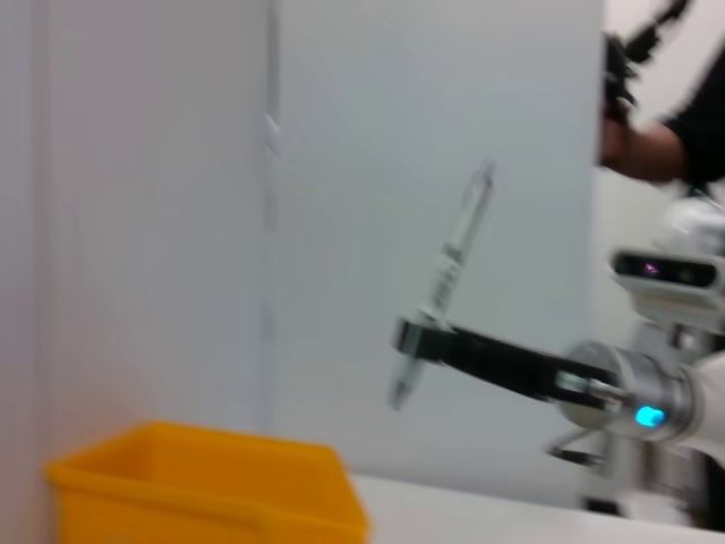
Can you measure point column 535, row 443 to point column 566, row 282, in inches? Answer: 8.0in
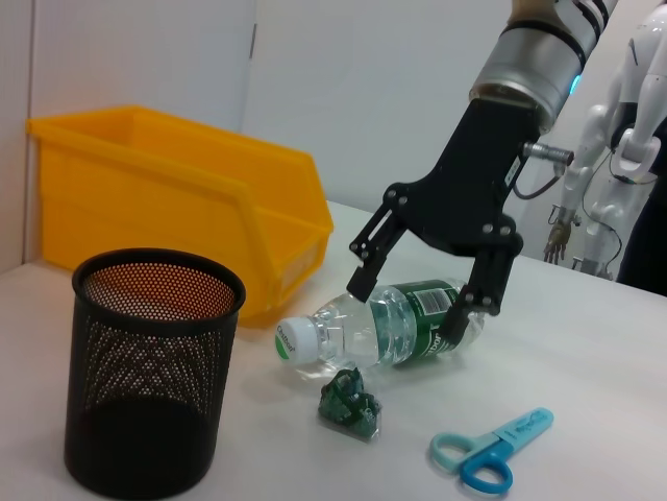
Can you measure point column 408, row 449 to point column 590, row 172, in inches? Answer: 83.4in
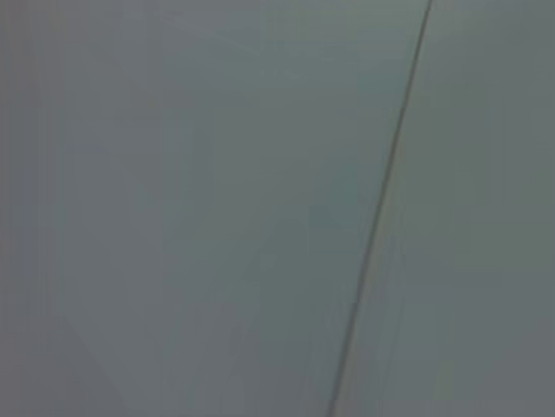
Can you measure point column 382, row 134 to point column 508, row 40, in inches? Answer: 8.0in
